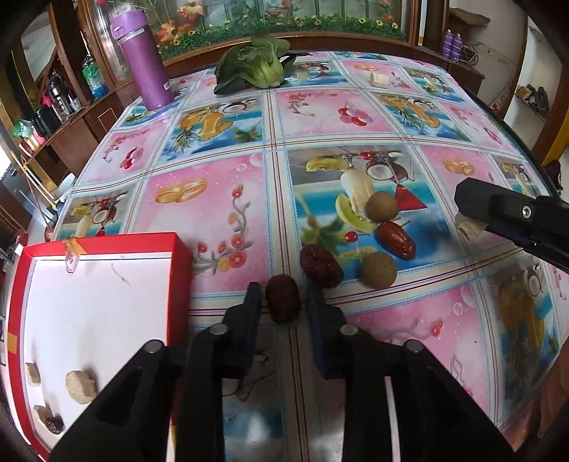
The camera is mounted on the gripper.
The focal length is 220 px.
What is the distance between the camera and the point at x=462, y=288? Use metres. The depth is 0.114 metres.
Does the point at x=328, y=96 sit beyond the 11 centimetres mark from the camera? yes
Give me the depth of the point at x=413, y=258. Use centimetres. Its depth is about 13.1 centimetres.
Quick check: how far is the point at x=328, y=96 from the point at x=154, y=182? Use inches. Around 9.7 inches, point to point.
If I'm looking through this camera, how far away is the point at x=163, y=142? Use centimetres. The depth is 23.4 centimetres.
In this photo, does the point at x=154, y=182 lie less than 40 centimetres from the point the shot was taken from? yes
